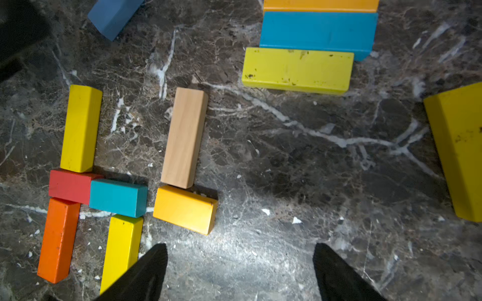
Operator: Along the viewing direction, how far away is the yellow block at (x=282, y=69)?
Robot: 14.9 centimetres
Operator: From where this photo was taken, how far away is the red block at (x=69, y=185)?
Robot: 19.1 centimetres
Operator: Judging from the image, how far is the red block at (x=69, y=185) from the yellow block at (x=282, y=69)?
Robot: 25.4 centimetres
